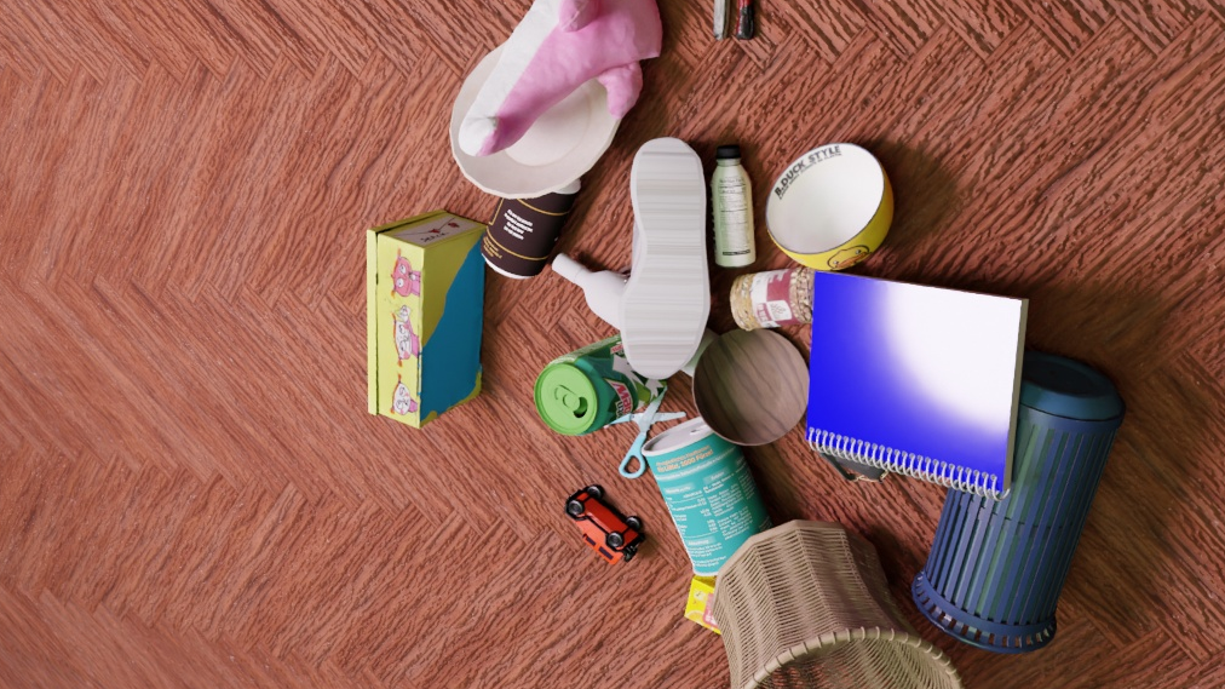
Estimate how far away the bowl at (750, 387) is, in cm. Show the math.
Edge pixels: (752, 330), (752, 446)
Physical size ~ 11.8 cm
Apparent size = 446 - 330 = 116 px
Focal length ~ 1110 px
Depth = focal length * physical size / apparent size = 1110 * 11.8 / 116 = 112.9 cm
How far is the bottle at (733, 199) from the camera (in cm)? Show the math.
Edge pixels: (729, 144), (735, 268)
Physical size ~ 12.1 cm
Apparent size = sqrt((735 - 729)**2 + (268 - 144)**2) = 124 px
Depth = focal length * physical size / apparent size = 1110 * 12.1 / 124 = 108.3 cm
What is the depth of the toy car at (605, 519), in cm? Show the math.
Edge pixels: (569, 496), (636, 552)
Physical size ~ 10.2 cm
Apparent size = sqrt((636 - 569)**2 + (552 - 496)**2) = 87 px
Depth = focal length * physical size / apparent size = 1110 * 10.2 / 87 = 130.1 cm
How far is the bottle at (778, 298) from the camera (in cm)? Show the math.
Edge pixels: (729, 302), (813, 293)
Physical size ~ 8.3 cm
Apparent size = sqrt((813 - 729)**2 + (302 - 293)**2) = 84 px
Depth = focal length * physical size / apparent size = 1110 * 8.3 / 84 = 109.7 cm
